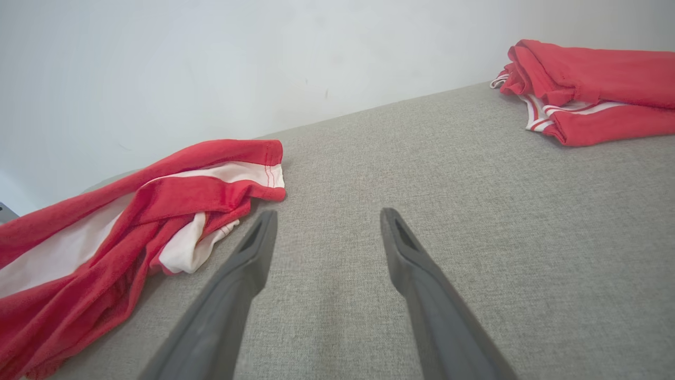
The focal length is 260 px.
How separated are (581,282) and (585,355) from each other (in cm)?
3.8

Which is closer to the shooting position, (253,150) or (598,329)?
(598,329)

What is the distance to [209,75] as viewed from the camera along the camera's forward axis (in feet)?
1.793

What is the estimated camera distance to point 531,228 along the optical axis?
156 millimetres

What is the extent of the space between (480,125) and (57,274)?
38.5 centimetres

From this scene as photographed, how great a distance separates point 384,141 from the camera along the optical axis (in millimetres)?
279

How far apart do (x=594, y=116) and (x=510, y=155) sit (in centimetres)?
7.1

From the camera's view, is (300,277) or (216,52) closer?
(300,277)

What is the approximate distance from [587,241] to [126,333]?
313mm

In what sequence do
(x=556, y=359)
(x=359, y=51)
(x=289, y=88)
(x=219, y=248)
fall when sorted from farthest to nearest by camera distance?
(x=289, y=88)
(x=359, y=51)
(x=219, y=248)
(x=556, y=359)

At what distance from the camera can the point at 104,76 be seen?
22.29 inches

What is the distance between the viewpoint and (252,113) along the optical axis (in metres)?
0.588

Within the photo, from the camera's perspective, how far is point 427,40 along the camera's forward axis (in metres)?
0.470

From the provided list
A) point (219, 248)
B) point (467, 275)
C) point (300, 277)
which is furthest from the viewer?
point (219, 248)

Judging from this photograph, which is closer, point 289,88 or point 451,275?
point 451,275

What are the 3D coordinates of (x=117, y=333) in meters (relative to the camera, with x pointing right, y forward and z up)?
(-0.169, 0.187, -0.096)

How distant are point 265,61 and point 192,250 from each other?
467 mm

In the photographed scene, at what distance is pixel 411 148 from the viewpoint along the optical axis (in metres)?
0.254

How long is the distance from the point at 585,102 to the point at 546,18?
36.0 centimetres

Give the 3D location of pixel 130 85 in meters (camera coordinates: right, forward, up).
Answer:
(-0.484, 0.575, 0.285)

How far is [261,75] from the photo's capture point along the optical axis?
53.6 cm

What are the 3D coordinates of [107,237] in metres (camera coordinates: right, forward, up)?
(-0.178, 0.191, -0.022)

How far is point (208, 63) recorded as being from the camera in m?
0.531
